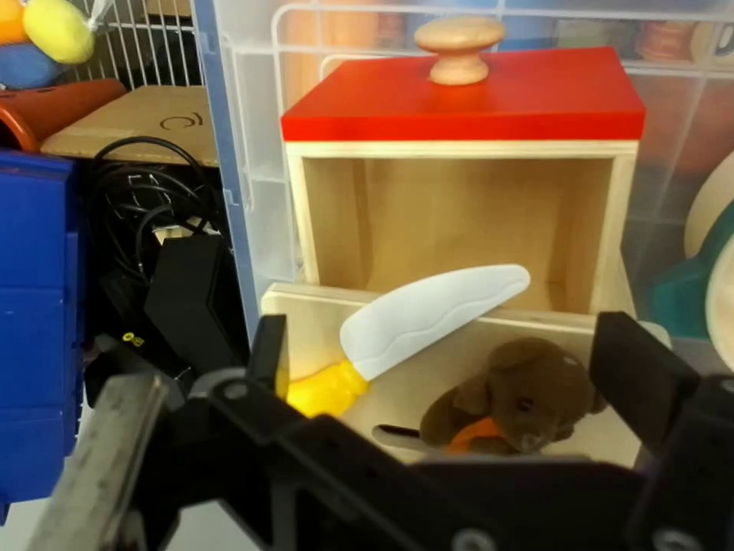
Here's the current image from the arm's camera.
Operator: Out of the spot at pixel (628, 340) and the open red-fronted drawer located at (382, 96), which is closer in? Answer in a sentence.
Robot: The spot at pixel (628, 340) and the open red-fronted drawer located at (382, 96) differ in depth, and the closer of them is the spot at pixel (628, 340).
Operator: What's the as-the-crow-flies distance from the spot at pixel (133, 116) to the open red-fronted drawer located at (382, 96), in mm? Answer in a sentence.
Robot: Measured in 3D, the distance from the spot at pixel (133, 116) to the open red-fronted drawer located at (382, 96) is 479mm.
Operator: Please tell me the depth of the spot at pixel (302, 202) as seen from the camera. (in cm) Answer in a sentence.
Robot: The distance from the camera to the spot at pixel (302, 202) is 21.2cm.
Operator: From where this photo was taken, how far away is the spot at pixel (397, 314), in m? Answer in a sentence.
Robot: Along the camera's viewing axis, the spot at pixel (397, 314) is 0.211m out.
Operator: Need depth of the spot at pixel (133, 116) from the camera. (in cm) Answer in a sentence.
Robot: Measured from the camera, the spot at pixel (133, 116) is 59.6cm away.
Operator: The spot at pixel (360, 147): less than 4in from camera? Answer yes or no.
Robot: no
